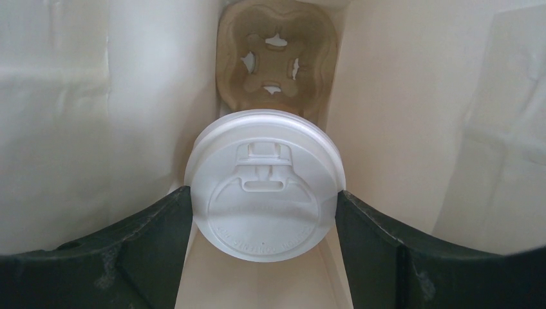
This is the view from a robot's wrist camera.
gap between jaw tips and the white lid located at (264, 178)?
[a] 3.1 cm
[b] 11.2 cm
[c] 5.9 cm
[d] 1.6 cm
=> [d] 1.6 cm
